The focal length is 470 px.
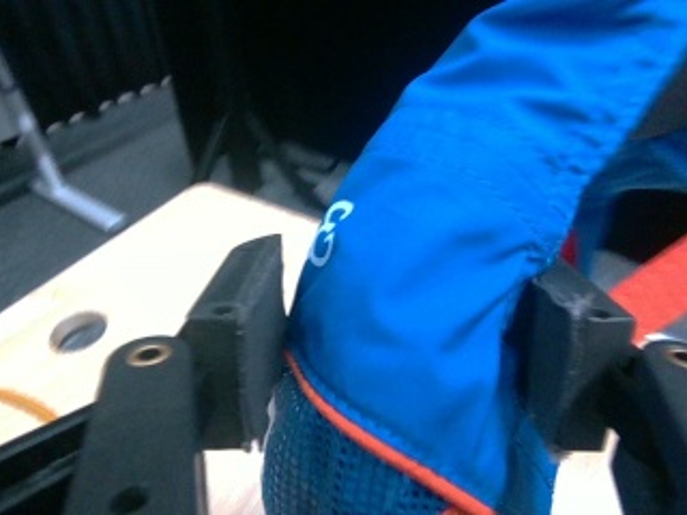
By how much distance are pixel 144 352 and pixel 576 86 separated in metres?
0.09

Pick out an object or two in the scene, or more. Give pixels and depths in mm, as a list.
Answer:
- blue fabric [449,215]: 81 mm

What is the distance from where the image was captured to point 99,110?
86.87 inches

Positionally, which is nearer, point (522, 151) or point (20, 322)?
point (522, 151)

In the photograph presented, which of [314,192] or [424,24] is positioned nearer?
[424,24]

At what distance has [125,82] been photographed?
2248 millimetres

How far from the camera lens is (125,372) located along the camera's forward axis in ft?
0.22

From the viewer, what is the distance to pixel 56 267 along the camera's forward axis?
55.70 inches

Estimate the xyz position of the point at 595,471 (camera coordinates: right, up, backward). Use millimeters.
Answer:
(177, -150, -323)

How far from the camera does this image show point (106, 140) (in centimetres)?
203.3

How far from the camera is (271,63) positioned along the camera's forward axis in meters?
1.44

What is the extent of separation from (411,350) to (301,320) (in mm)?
25

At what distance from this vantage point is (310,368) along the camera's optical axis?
8.8cm

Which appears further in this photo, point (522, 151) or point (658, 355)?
point (522, 151)

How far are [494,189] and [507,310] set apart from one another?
0.02 meters

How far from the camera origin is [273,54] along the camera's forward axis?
140.6cm

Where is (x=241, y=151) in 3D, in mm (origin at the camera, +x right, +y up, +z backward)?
(-349, 364, -1597)

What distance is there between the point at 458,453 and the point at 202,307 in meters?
0.05
